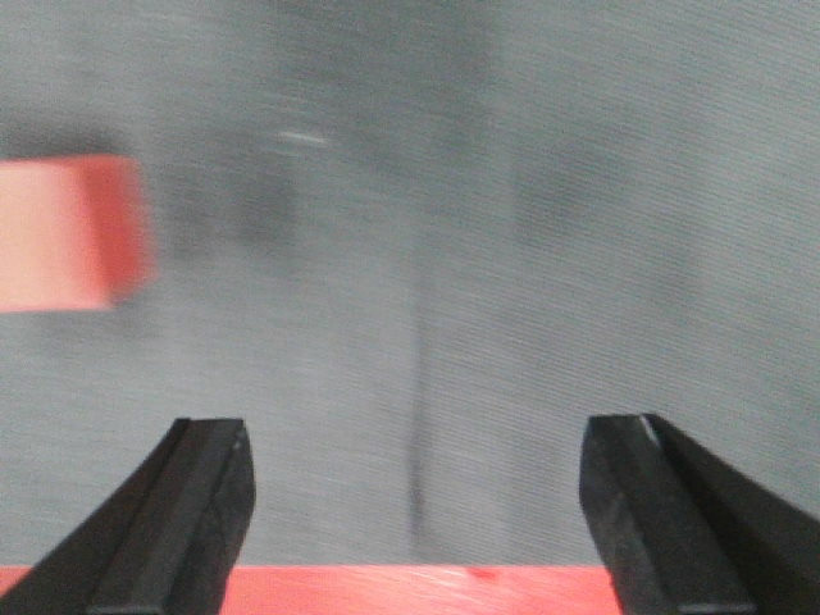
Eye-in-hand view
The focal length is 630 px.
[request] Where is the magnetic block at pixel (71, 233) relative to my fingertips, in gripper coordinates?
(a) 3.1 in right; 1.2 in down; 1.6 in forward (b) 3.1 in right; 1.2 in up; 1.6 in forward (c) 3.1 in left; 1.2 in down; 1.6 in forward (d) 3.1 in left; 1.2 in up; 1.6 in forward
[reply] d
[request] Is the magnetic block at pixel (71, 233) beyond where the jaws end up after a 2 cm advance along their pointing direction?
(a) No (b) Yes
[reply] b
